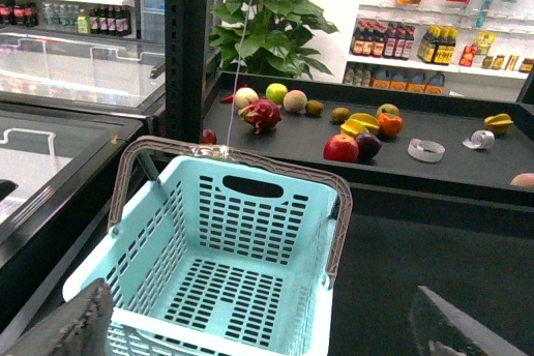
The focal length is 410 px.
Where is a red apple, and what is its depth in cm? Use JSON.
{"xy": [342, 149], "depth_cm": 114.3}
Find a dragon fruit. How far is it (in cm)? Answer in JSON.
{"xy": [262, 113], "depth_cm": 129.0}
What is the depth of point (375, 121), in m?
1.348
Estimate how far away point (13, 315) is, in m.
0.549
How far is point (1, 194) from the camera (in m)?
0.641
